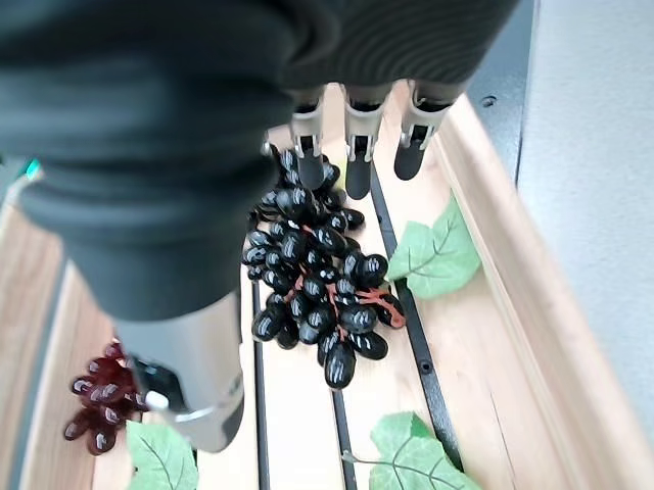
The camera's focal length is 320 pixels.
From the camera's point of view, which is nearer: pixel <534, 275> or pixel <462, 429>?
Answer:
pixel <534, 275>
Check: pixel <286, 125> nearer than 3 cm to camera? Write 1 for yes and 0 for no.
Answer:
0
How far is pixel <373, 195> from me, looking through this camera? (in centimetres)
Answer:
roughly 26.5 cm
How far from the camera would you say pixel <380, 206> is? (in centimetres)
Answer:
roughly 25.9 cm
